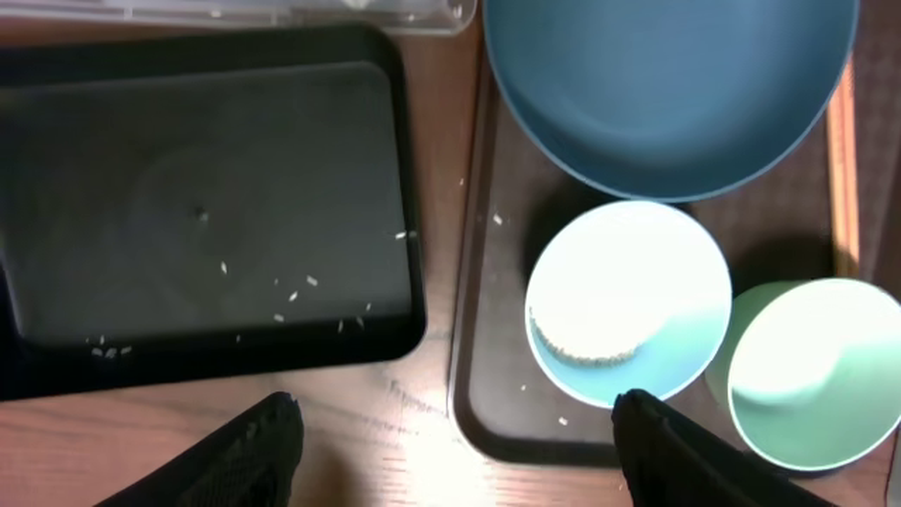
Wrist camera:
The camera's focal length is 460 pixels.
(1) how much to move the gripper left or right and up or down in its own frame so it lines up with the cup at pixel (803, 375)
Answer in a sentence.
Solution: The sideways and vertical offset from the gripper's axis to the cup at pixel (803, 375) is 24.1 cm to the right and 13.9 cm down.
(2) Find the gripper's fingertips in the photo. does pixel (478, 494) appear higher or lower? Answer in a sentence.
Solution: In the photo, pixel (478, 494) appears lower than the gripper's fingertips.
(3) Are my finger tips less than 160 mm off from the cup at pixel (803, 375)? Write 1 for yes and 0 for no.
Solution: 0
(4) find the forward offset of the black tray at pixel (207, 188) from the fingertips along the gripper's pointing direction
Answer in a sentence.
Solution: Measured along the approach axis, the fingertips are short of the black tray at pixel (207, 188) by 20.1 cm.
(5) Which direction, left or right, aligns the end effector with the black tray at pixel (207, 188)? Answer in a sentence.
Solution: For alignment with the black tray at pixel (207, 188), the direction of travel is left.
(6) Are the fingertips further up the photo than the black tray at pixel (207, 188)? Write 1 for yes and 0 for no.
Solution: 0.
